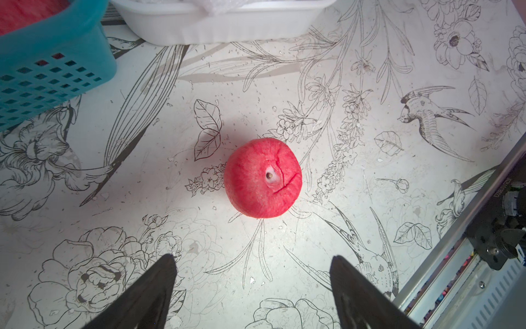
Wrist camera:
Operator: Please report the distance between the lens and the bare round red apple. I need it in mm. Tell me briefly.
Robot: 152 mm.
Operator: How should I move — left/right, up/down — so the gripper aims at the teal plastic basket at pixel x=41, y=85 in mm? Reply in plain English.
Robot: 164 mm to the left and 73 mm up in the gripper frame.
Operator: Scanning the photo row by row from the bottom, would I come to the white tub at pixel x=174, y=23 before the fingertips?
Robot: No.
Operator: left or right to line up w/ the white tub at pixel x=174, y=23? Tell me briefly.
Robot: Left, judging by the image.
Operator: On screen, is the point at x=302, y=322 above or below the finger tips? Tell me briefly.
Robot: The point at x=302, y=322 appears below the finger tips in the photo.
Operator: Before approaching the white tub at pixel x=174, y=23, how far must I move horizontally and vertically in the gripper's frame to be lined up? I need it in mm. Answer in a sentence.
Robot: The alignment correction needed for the white tub at pixel x=174, y=23 in the end effector's frame is 72 mm to the left and 117 mm up.
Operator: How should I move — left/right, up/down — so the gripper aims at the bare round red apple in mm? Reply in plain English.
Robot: 8 mm to the right and 5 mm up in the gripper frame.
